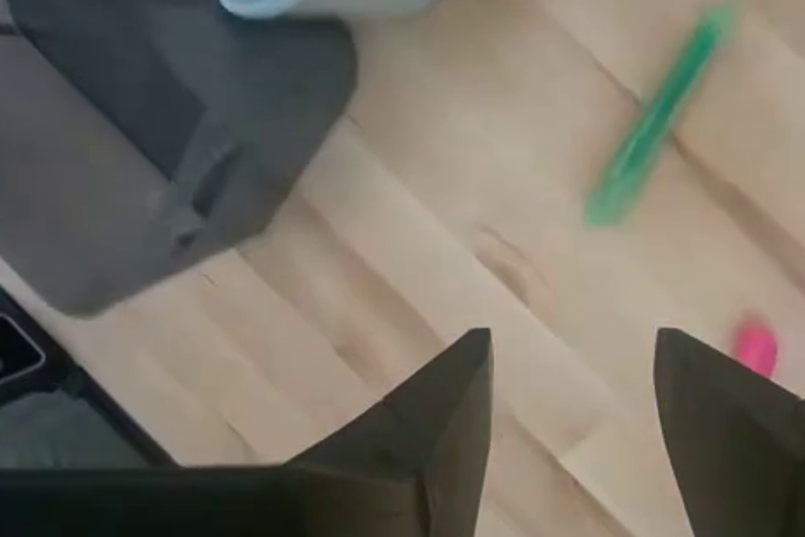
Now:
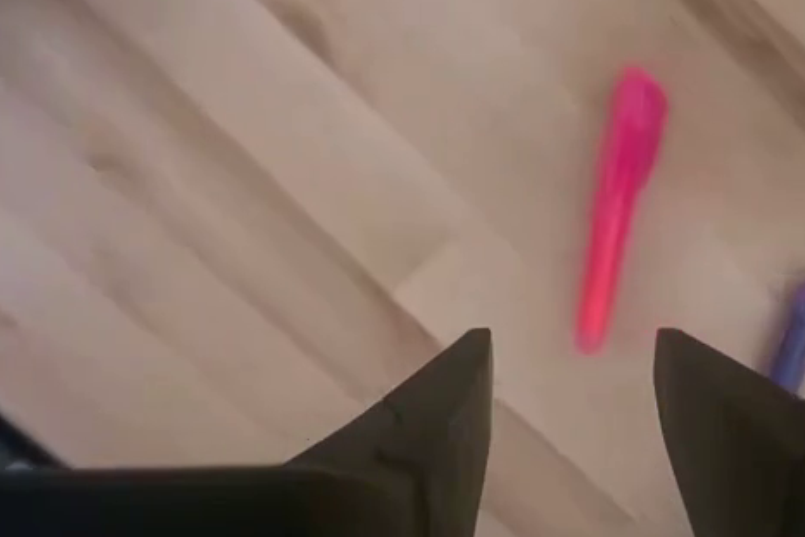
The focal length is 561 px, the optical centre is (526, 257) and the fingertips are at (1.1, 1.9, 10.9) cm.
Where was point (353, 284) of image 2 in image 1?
[531, 453]
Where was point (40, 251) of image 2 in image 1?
[286, 407]
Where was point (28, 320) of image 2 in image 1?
[265, 453]
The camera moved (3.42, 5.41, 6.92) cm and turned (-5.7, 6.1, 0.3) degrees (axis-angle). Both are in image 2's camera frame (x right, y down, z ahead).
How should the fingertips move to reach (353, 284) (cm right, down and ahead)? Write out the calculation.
Match in image 1: (531, 453)
Lens distortion: small
Without the rotation = (531, 453) rotated by (5.7, -6.1, -0.3) degrees = (473, 393)
Disparity in x = 473 - 353 = 120 px
Pixels from centre = 473 - 526 = -53 px
Depth = (focal length * move right - pixels from centre * move ahead) / disparity = (561 * 3.42 - (-53) * 6.92) / 120 = (1918.62 - (-366.76)) / 120 = 2285.38 / 120 = 19.0 cm
Right of the camera = (x - centre x) * depth / focal length = (353 - 526) * 19.0 / 561 = -5.9 cm
Down from the camera = (y - centre y) * depth / focal length = (284 - 257) * 19.0 / 561 = 0.9 cm
Offset = (right, down, depth) - fingertips = (-5.9, 0.9, 19.0) - (1.1, 1.9, 10.9) = (-7.0, -1.0, 8.1) cm
Between the fingers? no
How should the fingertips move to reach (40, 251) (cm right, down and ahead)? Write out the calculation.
Match in image 1: (286, 407)
Lens distortion: small
Without the rotation = (286, 407) rotated by (5.7, -6.1, -0.3) degrees = (219, 356)
Disparity in x = 219 - 40 = 179 px
Pixels from centre = 219 - 526 = -307 px
Depth = (focal length * move right - pixels from centre * move ahead) / disparity = (561 * 3.42 - (-307) * 6.92) / 179 = (1918.62 - (-2124.44)) / 179 = 4043.06 / 179 = 22.6 cm
Right of the camera ≈ -19.9 cm
Down from the camera ≈ -0.3 cm
Offset = (right, down, depth) - fingertips = (-19.9, -0.3, 22.6) - (1.1, 1.9, 10.9) = (-21.0, -2.2, 11.7) cm
Between the fingers? no
